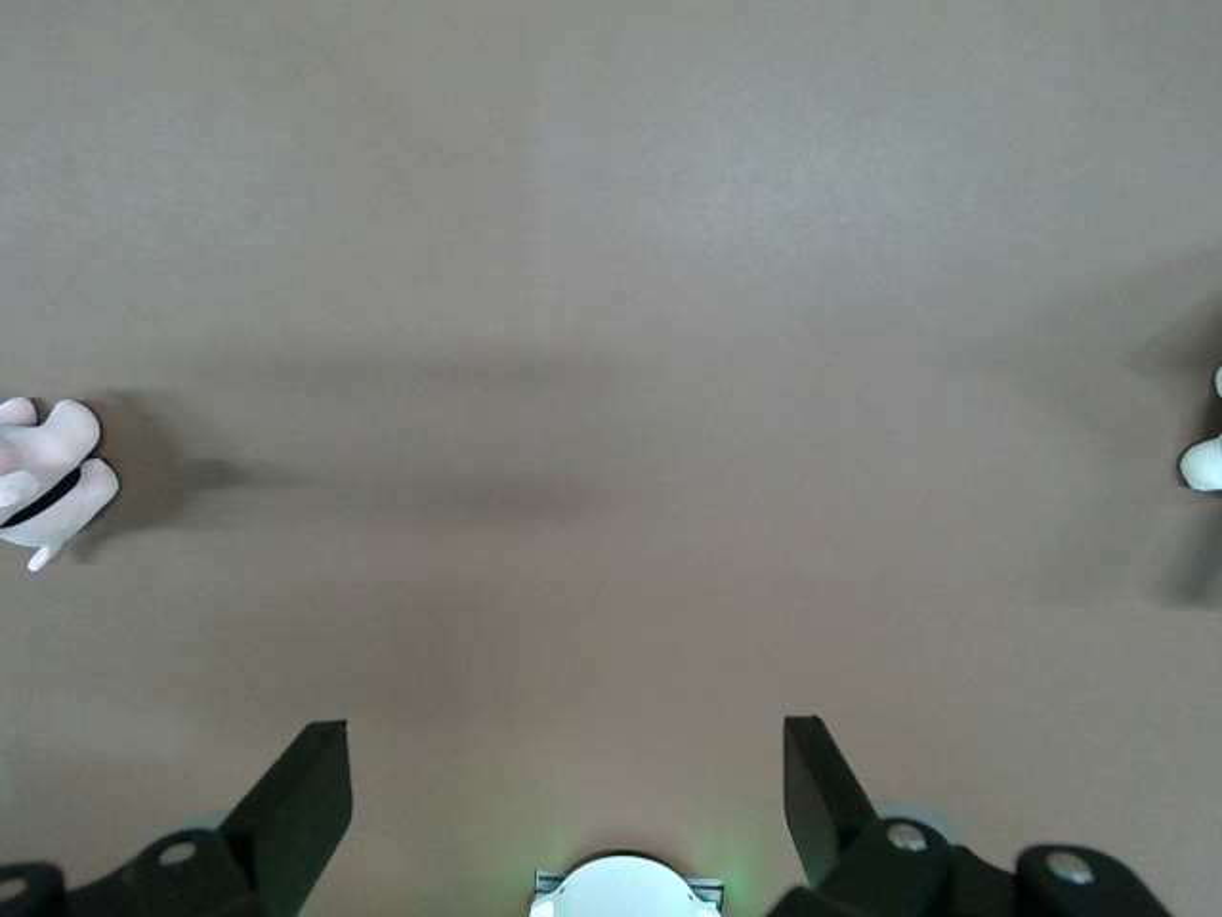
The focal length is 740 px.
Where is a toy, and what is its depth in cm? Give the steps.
Position in the image: (52, 488)
Edges: (59, 402), (59, 551)
Span in the image = 551 - 402 = 149 px
Real span ≈ 12.3 cm
Depth = focal length * real span / span in the image = 740 * 12.3 / 149 = 61.1 cm
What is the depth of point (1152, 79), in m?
0.516
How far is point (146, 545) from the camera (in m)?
0.641
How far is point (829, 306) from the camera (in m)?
0.566
